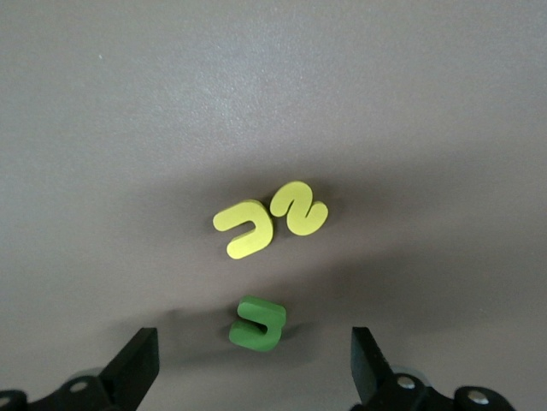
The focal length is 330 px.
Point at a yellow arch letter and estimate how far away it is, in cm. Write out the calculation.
Pixel: (249, 210)
Edges: (234, 205), (255, 251)
Span in pixels = √((255 − 234)² + (251 − 205)²) = 51 px
Physical span ≈ 2.3 cm
Depth = focal length × physical span / span in pixels = 330 × 2.3 / 51 = 14.9 cm
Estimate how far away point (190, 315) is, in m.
0.166
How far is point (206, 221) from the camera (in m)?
0.157
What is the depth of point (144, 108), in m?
0.148
